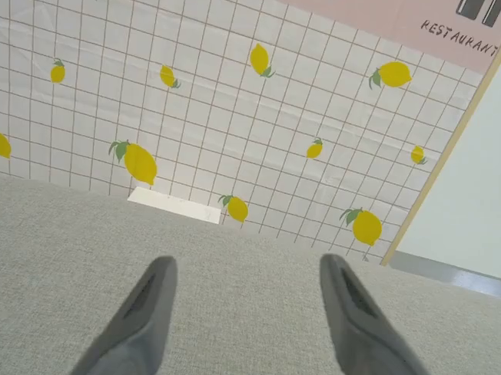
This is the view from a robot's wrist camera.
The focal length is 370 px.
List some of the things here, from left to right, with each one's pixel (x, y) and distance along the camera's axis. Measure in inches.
1. lemon print sheet: [141, 166]; 35.1 in
2. white board: [149, 197]; 35.3 in
3. lemon print sheet: [237, 209]; 37.0 in
4. lemon print sheet: [259, 57]; 30.1 in
5. lemon print sheet: [366, 228]; 37.3 in
6. lemon print sheet: [393, 74]; 30.3 in

